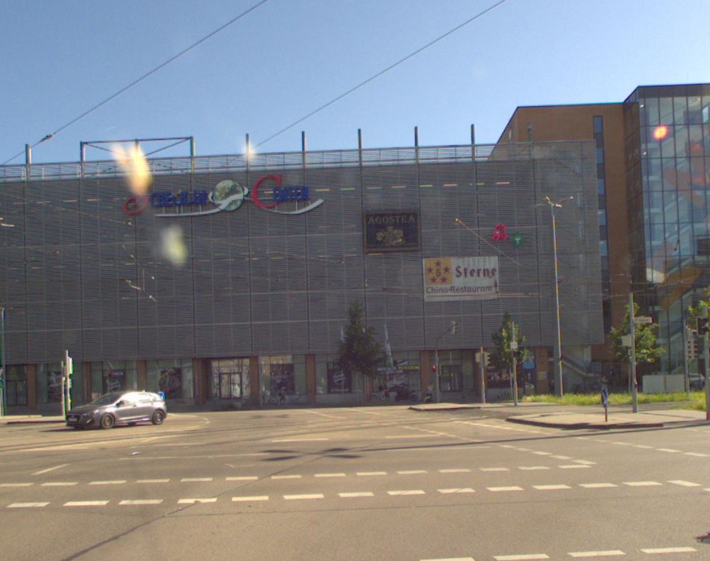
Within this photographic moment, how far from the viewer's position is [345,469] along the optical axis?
10.1 meters

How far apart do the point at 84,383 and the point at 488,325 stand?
38241mm

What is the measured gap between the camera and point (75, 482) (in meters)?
9.14

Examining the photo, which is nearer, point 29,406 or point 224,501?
point 224,501

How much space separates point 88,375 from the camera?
57.7 m

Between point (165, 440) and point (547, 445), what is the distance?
993cm

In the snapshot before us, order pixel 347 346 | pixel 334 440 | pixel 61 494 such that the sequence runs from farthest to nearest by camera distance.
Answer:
pixel 347 346, pixel 334 440, pixel 61 494

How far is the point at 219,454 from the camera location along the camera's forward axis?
1254 centimetres

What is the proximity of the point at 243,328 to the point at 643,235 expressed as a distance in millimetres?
41068

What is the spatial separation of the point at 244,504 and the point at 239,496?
1.95 feet

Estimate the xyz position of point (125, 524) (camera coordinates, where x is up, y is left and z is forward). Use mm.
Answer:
(-2659, 2553, 6522)

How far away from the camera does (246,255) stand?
2319 inches

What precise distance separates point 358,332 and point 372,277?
10983 millimetres

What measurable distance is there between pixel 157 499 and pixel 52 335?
56.7 metres

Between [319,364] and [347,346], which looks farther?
[319,364]

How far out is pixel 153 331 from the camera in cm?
5775

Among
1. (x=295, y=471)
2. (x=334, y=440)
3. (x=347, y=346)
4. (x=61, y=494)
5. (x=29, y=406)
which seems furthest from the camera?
(x=29, y=406)

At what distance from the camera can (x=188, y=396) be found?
57477mm

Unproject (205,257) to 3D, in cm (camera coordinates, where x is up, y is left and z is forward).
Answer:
(198, 1409, 5897)

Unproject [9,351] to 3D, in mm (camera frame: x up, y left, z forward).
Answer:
(-6713, 32925, 58002)

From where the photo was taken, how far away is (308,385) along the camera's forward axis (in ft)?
188

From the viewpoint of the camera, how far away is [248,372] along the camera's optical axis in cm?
5985
